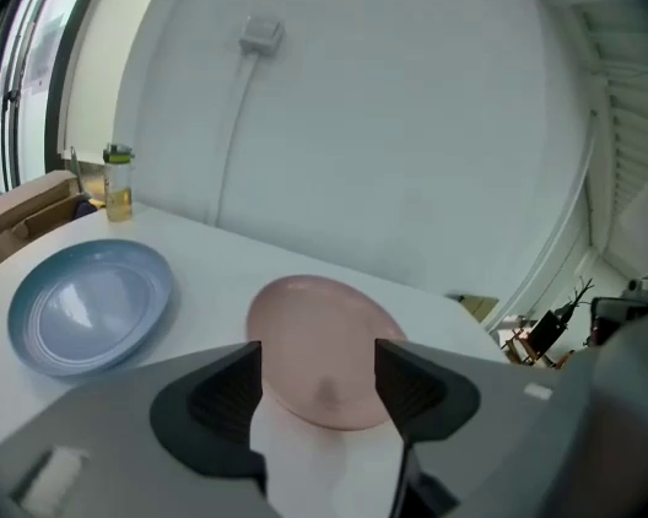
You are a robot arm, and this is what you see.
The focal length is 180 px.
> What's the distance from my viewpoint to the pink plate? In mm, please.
277 millimeters from the camera.
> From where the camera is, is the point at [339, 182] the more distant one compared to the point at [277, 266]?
yes
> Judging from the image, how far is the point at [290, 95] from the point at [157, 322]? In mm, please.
Around 525 millimeters.
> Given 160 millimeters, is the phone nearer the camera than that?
I can't find the phone in this picture.
